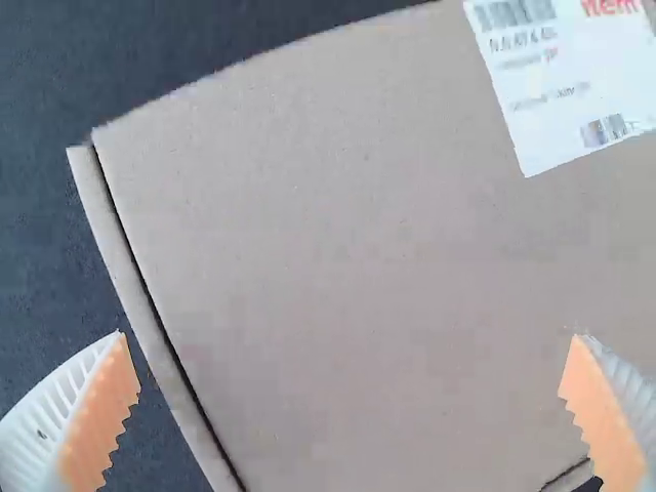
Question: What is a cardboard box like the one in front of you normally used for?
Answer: It is normally used for packing, storing or shipping things.

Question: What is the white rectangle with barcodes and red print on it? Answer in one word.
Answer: Label

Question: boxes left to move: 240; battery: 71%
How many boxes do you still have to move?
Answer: 240 boxes

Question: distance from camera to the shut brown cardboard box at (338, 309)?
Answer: From the lens, the shut brown cardboard box at (338, 309) is about 0.124 m away.

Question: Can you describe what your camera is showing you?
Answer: A plain brown cardboard box with a white printed label near one corner lies on a dark surface, with the white and orange ribbed fingers of a gripper on either side.

